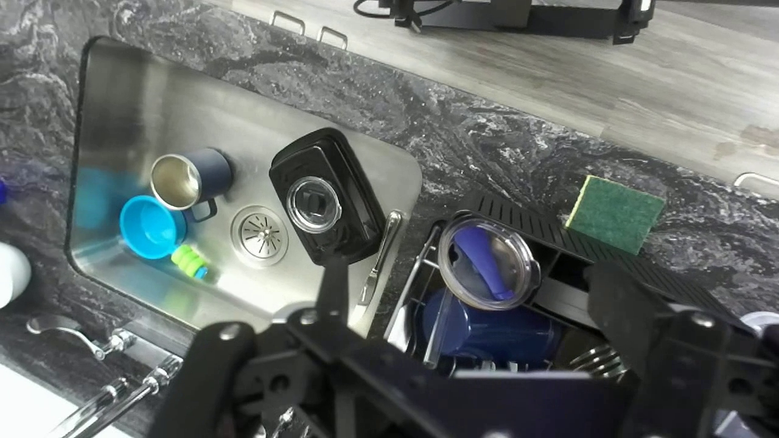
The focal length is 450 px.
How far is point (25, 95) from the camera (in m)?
0.701
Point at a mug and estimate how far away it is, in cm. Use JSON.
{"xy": [193, 174], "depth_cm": 71.2}
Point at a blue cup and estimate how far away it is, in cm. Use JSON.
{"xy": [153, 225], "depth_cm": 84.4}
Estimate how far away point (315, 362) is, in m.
0.106
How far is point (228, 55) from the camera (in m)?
0.591
